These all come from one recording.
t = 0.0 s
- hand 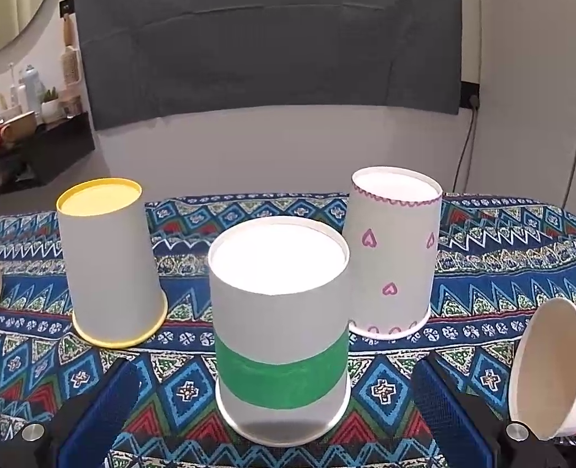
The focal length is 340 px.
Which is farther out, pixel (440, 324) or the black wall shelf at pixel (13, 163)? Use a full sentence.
Comparing pixel (440, 324) with the black wall shelf at pixel (13, 163), the object at greater depth is the black wall shelf at pixel (13, 163).
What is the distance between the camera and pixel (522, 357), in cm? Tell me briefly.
Pixel (522, 357) is at a depth of 15.7 centimetres.
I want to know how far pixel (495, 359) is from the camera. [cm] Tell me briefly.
The z-distance from the camera to pixel (495, 359) is 17.8 centimetres.
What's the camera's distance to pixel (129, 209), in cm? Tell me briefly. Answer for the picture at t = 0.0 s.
Pixel (129, 209) appears at a camera distance of 16.9 centimetres.
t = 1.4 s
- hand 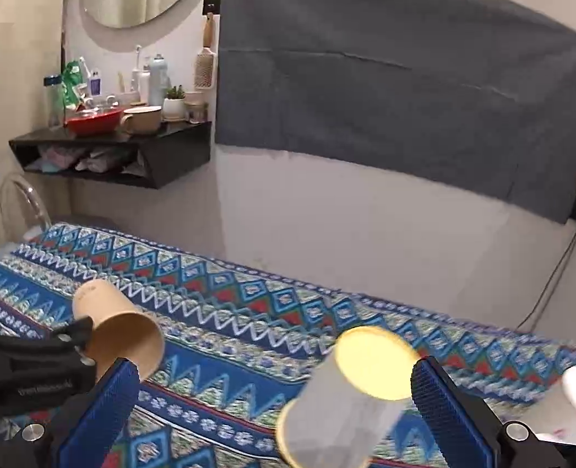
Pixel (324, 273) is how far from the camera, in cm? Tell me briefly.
The camera is separated from pixel (324, 273) by 110.7 centimetres.
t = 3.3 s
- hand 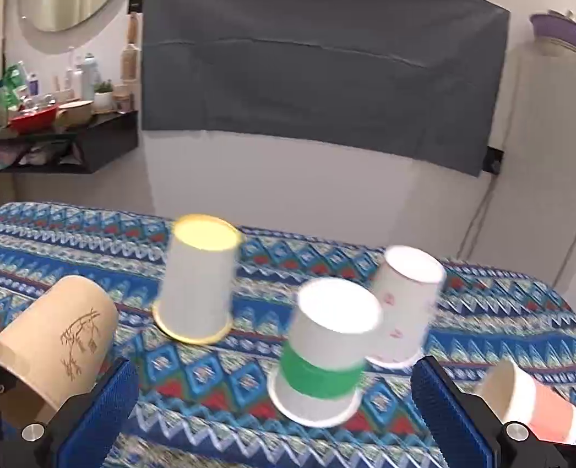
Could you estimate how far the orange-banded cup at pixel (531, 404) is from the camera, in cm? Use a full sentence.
The orange-banded cup at pixel (531, 404) lies at roughly 17.2 centimetres from the camera.
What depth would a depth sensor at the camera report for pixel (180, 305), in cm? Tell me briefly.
Looking through the camera, pixel (180, 305) is about 26.2 centimetres away.
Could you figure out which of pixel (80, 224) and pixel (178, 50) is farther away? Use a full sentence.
From the camera's viewpoint, the farther of pixel (80, 224) and pixel (178, 50) is pixel (178, 50).
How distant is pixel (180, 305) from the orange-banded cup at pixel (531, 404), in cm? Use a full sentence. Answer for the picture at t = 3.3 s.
Taking depth into account, the orange-banded cup at pixel (531, 404) and pixel (180, 305) are 28.5 centimetres apart.
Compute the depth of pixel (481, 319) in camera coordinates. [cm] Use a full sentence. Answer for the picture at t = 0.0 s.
The estimated depth of pixel (481, 319) from the camera is 21.0 centimetres.
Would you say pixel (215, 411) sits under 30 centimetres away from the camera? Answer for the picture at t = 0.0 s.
yes
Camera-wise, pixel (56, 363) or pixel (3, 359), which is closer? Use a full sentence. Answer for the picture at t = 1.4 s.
Measured from the camera, the closer of pixel (56, 363) and pixel (3, 359) is pixel (3, 359).
